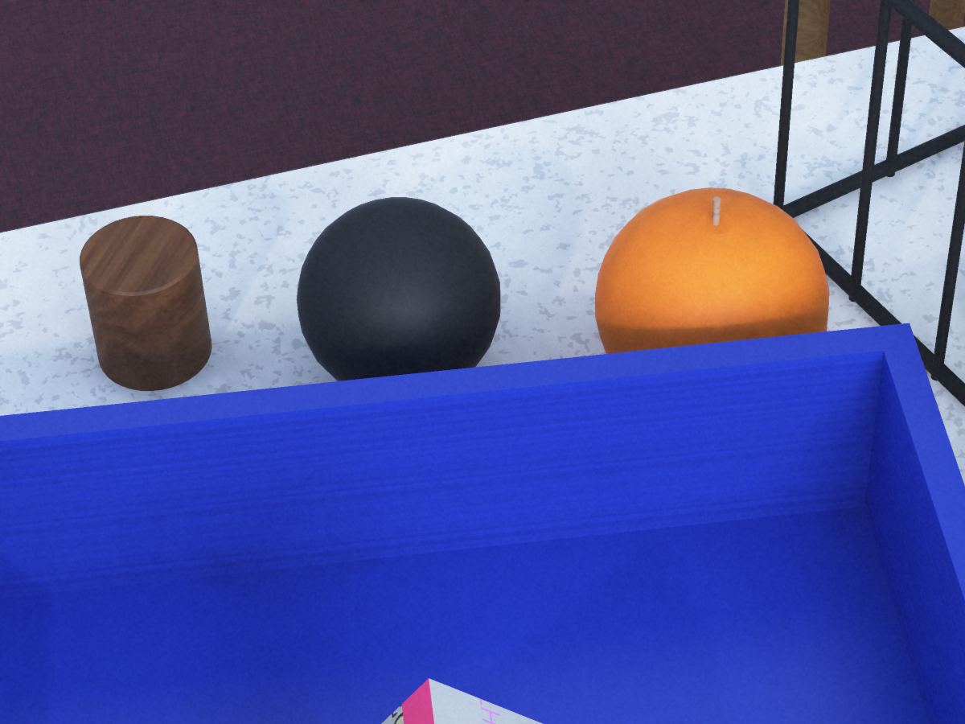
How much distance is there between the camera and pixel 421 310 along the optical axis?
2.624 ft

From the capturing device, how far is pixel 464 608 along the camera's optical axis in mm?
779

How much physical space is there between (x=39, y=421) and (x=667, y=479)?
0.197 metres

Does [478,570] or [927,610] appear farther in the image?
[478,570]

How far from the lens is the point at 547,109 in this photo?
2077mm

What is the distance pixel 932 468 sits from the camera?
28.28 inches

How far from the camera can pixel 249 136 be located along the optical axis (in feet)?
6.769

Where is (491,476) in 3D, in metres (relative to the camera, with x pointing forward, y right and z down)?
(0.773, 0.003, 0.036)

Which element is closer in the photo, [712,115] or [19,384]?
[19,384]

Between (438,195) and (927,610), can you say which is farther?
(438,195)

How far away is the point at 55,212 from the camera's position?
2.002 metres

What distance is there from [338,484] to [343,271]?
7.7 centimetres

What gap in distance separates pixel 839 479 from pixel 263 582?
18.8cm

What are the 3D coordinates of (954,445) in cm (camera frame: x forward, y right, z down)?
(82.6, 15.8, 2.8)

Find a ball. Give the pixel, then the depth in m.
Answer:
(398,292), 0.799 m

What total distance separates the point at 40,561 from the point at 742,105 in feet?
1.113

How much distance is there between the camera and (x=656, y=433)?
30.22 inches

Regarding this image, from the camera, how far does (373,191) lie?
92.5cm
